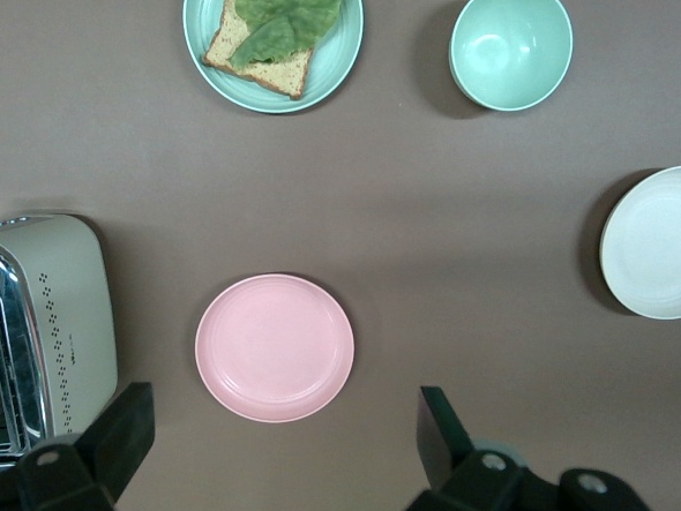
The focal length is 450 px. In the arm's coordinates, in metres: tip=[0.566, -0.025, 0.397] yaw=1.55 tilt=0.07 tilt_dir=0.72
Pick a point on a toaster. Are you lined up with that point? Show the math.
Toaster: pixel (28, 335)
Where the gripper would land: (292, 247)
Offset right in the image ≈ -0.229 m
Offset up in the image ≈ -0.045 m
Image right, in the arm's axes = (cos(yaw), sin(yaw)) = (cos(1.55), sin(1.55)) = (0.021, 1.000)
Image up, in the arm's axes = (-sin(yaw), cos(yaw)) = (-1.000, 0.021)
Move = offset right · image right + offset up · image up = -0.229 · (0.021, 1.000) + (-0.045) · (-1.000, 0.021) = (0.040, -0.230) m
Goal = tip + move = (0.566, -0.025) + (0.040, -0.230) = (0.606, -0.255) m
Distance to move = √(0.040² + (-0.230)²) = 0.233 m
Lined up (within 0.02 m)? 0.233 ≥ 0.02, so no
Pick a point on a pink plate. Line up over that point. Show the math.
Pink plate: pixel (274, 335)
Where the gripper would land: (292, 247)
Offset right in the image ≈ -0.027 m
Offset up in the image ≈ -0.113 m
Image right, in the arm's axes = (cos(yaw), sin(yaw)) = (cos(1.55), sin(1.55)) = (0.021, 1.000)
Image up, in the arm's axes = (-sin(yaw), cos(yaw)) = (-1.000, 0.021)
Move = offset right · image right + offset up · image up = -0.027 · (0.021, 1.000) + (-0.113) · (-1.000, 0.021) = (0.112, -0.029) m
Goal = tip + move = (0.566, -0.025) + (0.112, -0.029) = (0.678, -0.054) m
Distance to move = √(0.112² + (-0.029)²) = 0.116 m
Already lined up (within 0.02 m)? 0.116 ≥ 0.02, so no
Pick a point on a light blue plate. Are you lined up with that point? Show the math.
Light blue plate: pixel (336, 54)
Where the gripper would land: (292, 247)
Offset right in the image ≈ 0.055 m
Offset up in the image ≈ 0.226 m
Image right, in the arm's axes = (cos(yaw), sin(yaw)) = (cos(1.55), sin(1.55)) = (0.021, 1.000)
Image up, in the arm's axes = (-sin(yaw), cos(yaw)) = (-1.000, 0.021)
Move = offset right · image right + offset up · image up = 0.055 · (0.021, 1.000) + 0.226 · (-1.000, 0.021) = (-0.225, 0.060) m
Goal = tip + move = (0.566, -0.025) + (-0.225, 0.060) = (0.341, 0.035) m
Distance to move = √((-0.225)² + 0.060²) = 0.233 m
Lined up (within 0.02 m)? 0.233 ≥ 0.02, so no
